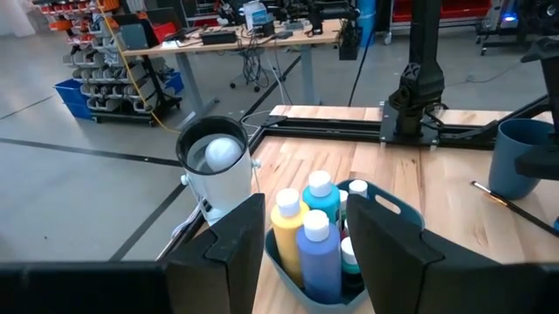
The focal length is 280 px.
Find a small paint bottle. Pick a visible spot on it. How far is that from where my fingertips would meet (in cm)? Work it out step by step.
Where the fingertips would meet: at (308, 208), depth ≈ 11.0 cm
Small paint bottle: at (319, 232), depth ≈ 30.2 cm
Forward = object depth - fingertip depth = 30.2 - 11.0 = 19.2 cm
Right of the fingertips ≈ 3.0 cm
Down from the fingertips ≈ 5.9 cm
Straight-line distance = sqrt(forward^2 + right^2 + down^2) = sqrt(19.2^2 + 3.0^2 + 5.9^2) = 20.3 cm
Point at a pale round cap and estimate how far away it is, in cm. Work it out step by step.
Position in the image: (288, 194)
Opposite edges: (287, 188), (287, 216)
Size in pixels = 216 - 188 = 28 px
True size ≈ 3.3 cm
Distance from the camera = focal length * true size / size in pixels = 280 * 3.3 / 28 = 33.0 cm
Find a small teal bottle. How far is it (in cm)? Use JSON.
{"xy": [320, 193], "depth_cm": 35.2}
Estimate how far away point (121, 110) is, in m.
3.014
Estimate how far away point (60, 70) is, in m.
4.538
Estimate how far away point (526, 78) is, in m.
2.682
